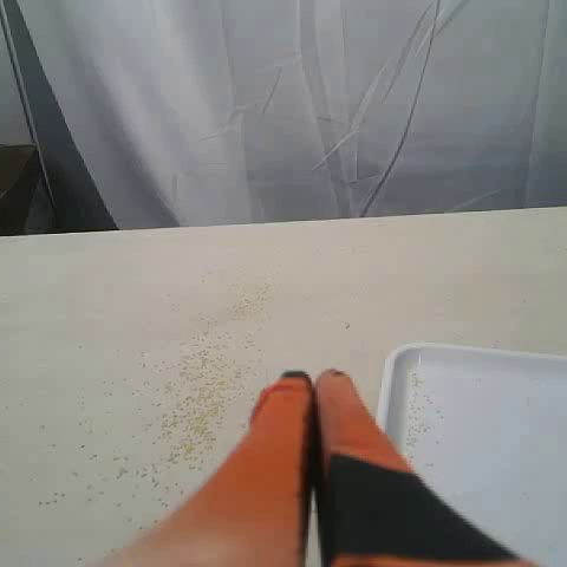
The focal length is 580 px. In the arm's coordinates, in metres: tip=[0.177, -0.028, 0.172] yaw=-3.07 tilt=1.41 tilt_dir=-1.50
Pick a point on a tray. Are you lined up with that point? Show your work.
Tray: at (548, 449)
Going straight down, the gripper lands: below the image
Offset right in the image ≈ 0.146 m
Offset up in the image ≈ 0.170 m
Image right, in the arm's axes = (cos(yaw), sin(yaw)) = (cos(-3.07), sin(-3.07)) = (-0.997, -0.072)
Image up, in the arm's axes = (-sin(yaw), cos(yaw)) = (0.072, -0.997)
Move = offset right × image right + offset up × image up = 0.146 × (-0.997, -0.072) + 0.170 × (0.072, -0.997) = (-0.133, -0.180) m
Target = tip + move = (0.177, -0.028) + (-0.133, -0.180) = (0.044, -0.208) m
Distance to move = √((-0.133)² + (-0.180)²) = 0.224 m
Lined up (within 0.02 m)? 0.224 ≥ 0.02, so no
